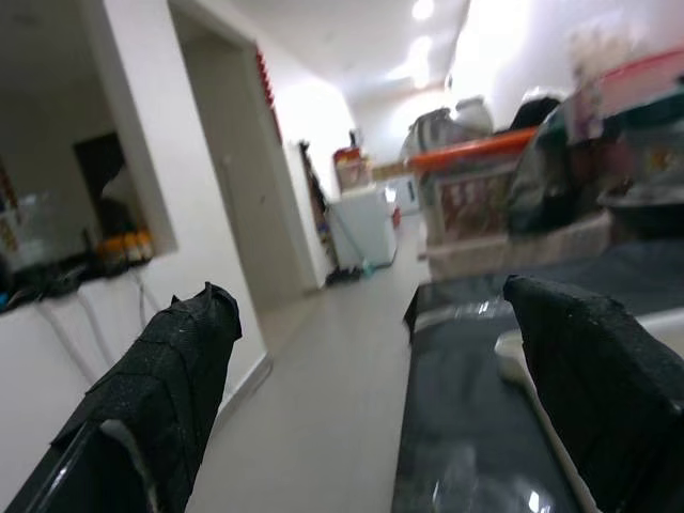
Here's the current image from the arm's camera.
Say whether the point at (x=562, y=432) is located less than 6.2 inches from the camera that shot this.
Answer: yes
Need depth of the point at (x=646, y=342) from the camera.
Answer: 70 millimetres or so.
